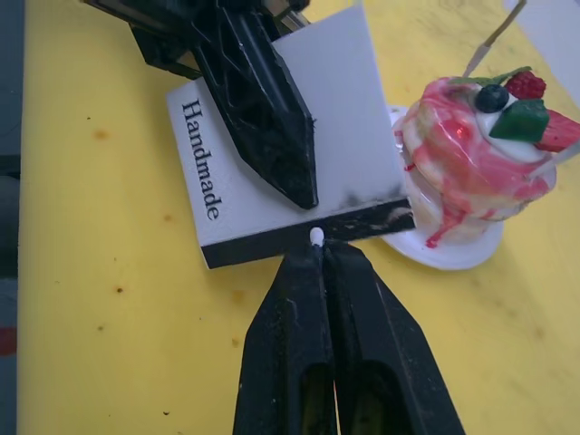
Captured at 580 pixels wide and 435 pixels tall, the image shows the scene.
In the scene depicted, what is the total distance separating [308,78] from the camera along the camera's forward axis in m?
0.121

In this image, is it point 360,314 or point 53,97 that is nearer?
point 360,314

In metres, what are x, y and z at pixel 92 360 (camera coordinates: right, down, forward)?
(-0.080, 0.057, 0.139)

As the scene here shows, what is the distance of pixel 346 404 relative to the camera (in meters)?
0.063

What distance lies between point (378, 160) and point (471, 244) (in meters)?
0.128

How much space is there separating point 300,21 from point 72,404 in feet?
0.580

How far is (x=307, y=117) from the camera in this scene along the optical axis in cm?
11.9

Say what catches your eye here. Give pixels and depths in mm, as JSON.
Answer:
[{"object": "white matchbox", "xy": [231, 172], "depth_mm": 135}]

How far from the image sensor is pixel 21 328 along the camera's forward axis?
13.3 centimetres

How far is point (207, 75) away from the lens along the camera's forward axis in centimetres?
12.4

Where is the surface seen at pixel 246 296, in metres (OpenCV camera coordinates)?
(-0.022, 0.039, 0.171)

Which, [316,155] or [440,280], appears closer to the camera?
[316,155]

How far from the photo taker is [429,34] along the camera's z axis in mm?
340

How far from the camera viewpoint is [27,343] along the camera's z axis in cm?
13.0

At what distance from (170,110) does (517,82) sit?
16.7cm

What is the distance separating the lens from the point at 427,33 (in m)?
0.340

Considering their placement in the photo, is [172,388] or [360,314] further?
[172,388]

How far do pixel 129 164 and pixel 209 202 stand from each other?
0.066 meters
